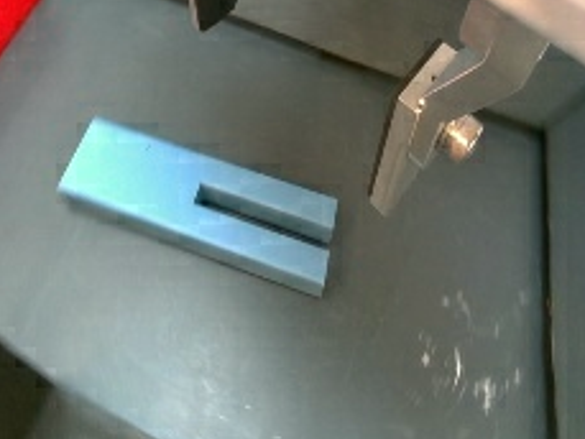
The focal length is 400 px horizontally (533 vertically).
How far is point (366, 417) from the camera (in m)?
0.19
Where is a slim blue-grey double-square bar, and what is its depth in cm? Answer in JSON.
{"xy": [261, 225], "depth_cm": 22.7}
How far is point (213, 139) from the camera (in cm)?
25.4
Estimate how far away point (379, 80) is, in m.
0.28
